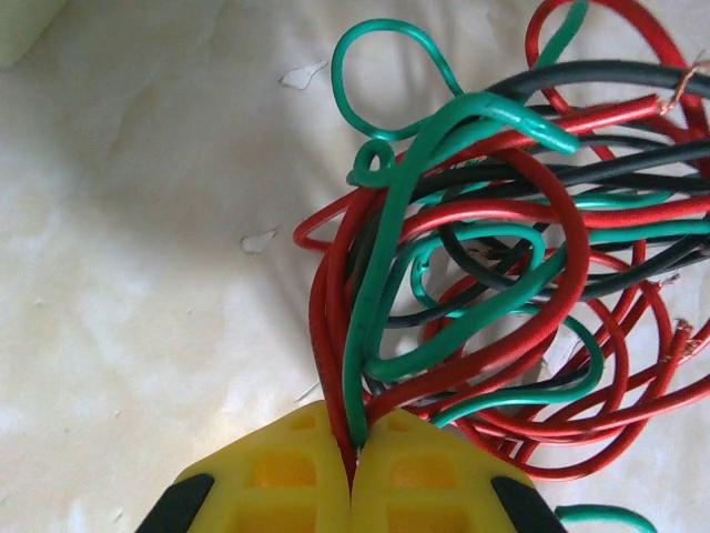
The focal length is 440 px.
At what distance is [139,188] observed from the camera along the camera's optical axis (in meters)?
0.113

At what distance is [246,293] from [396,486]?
0.221 ft

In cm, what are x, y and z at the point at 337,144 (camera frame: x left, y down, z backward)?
(0.3, -3.7, -12.9)

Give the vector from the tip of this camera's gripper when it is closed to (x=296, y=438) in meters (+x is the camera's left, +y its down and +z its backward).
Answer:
(0.010, -0.005, 0.019)

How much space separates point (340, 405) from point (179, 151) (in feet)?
0.268

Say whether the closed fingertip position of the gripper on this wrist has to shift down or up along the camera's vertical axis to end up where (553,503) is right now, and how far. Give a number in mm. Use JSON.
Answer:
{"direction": "down", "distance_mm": 34}

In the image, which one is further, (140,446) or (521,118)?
(140,446)

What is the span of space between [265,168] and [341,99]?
0.031 m

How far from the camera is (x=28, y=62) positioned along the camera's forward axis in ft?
0.364

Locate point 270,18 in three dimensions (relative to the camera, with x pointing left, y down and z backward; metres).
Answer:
(0.023, -0.076, -0.130)

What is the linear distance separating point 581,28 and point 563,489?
16.1 cm

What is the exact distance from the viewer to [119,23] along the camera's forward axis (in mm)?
119

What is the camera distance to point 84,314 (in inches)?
4.14

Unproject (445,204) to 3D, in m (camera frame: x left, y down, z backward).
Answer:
(-0.018, -0.012, -0.080)

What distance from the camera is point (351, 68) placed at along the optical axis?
0.134m

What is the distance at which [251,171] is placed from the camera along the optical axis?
12.1 centimetres

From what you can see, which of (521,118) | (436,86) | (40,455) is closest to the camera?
(521,118)

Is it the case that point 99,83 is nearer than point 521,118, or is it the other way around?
point 521,118

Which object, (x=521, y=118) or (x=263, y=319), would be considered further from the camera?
(x=263, y=319)

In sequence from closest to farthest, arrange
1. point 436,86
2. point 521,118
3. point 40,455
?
1. point 521,118
2. point 40,455
3. point 436,86

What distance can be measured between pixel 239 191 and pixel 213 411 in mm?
58

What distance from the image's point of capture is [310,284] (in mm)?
120

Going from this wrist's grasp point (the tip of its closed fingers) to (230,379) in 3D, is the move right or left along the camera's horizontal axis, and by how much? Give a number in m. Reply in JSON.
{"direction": "left", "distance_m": 0.031}

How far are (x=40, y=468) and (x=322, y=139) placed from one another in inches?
4.26

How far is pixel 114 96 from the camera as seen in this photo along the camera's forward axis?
0.378 ft

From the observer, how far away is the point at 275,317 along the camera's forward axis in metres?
0.117

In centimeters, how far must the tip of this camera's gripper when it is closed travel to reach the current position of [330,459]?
2.6
